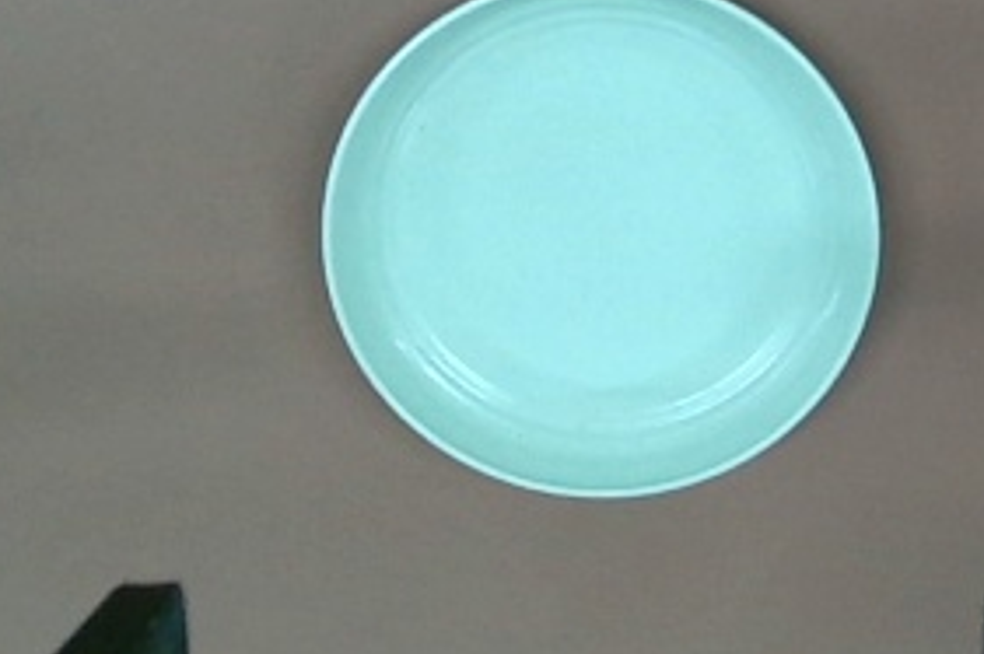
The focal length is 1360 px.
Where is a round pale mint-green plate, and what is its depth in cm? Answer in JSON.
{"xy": [604, 222], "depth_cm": 50.2}
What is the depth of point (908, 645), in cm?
55.3
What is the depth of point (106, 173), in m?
0.501
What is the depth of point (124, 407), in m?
0.526
